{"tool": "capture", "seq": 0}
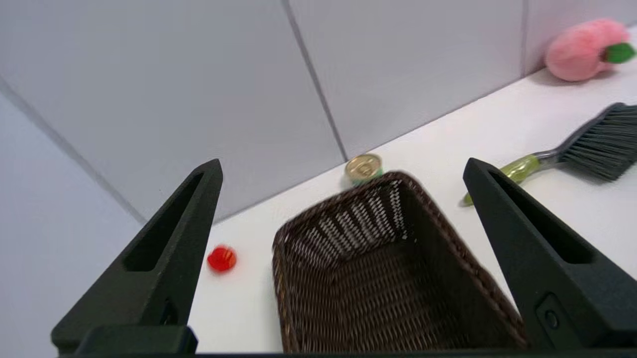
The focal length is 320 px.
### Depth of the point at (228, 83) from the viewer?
Roughly 51.0cm

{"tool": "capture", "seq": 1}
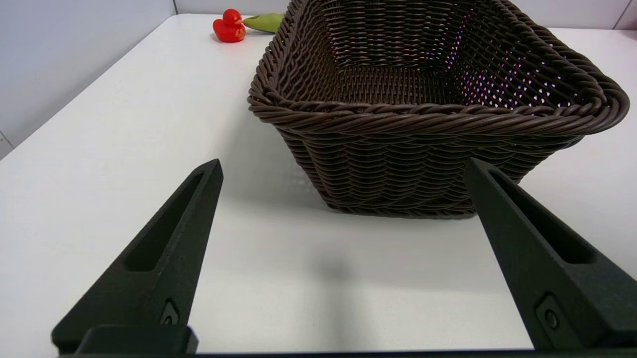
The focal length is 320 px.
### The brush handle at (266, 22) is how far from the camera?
Roughly 49.9cm

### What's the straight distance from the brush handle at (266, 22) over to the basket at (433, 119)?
Roughly 43.8cm

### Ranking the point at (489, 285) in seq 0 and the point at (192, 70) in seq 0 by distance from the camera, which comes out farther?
The point at (192, 70) in seq 0

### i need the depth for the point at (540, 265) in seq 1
Roughly 7.7cm

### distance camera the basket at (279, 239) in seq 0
Roughly 41.0cm

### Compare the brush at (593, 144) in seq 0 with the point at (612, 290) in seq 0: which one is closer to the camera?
The point at (612, 290) in seq 0

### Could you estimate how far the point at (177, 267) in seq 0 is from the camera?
Roughly 7.8cm

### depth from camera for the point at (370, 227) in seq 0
Roughly 45.1cm

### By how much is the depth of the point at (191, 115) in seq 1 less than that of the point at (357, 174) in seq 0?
21.9cm

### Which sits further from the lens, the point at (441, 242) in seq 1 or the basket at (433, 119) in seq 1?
The point at (441, 242) in seq 1

